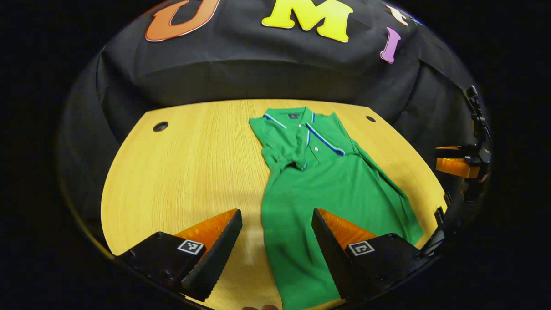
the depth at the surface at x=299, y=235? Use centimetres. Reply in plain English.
The surface at x=299, y=235 lies at roughly 17.9 centimetres from the camera.
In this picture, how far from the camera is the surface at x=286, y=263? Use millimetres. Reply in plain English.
The distance between the lens and the surface at x=286, y=263 is 145 millimetres.
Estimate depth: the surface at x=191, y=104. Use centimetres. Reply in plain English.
Seen from the camera, the surface at x=191, y=104 lies at a depth of 45.1 centimetres.
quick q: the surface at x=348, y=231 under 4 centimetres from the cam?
No
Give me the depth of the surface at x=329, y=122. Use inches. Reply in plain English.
The distance from the camera to the surface at x=329, y=122 is 16.9 inches.
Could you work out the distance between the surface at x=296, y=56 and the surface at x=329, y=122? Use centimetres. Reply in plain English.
The distance separating the surface at x=296, y=56 and the surface at x=329, y=122 is roughly 29.3 centimetres.
